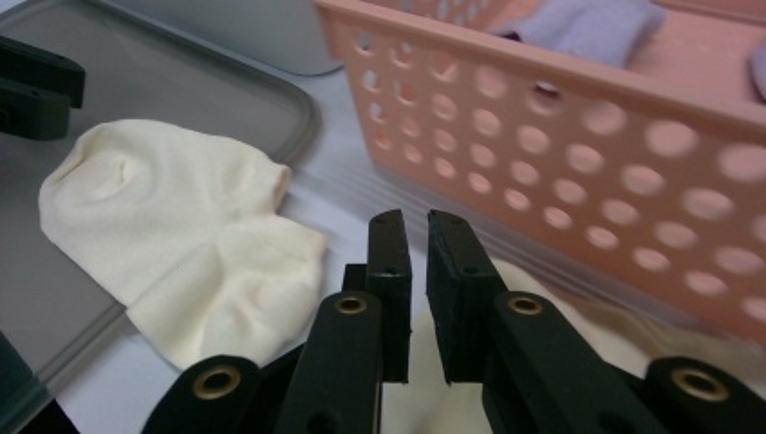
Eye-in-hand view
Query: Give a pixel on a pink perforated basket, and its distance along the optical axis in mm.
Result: [559, 181], 120 millimetres
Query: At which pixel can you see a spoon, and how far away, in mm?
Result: I can't spot any spoon.
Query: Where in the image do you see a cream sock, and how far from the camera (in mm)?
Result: [181, 235], 157 millimetres
